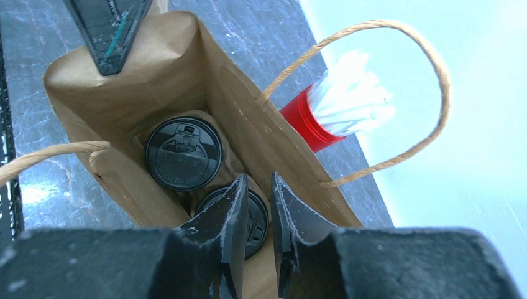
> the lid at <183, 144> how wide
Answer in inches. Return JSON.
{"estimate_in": 3.4}
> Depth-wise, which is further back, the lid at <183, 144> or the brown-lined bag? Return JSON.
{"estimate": "lid"}
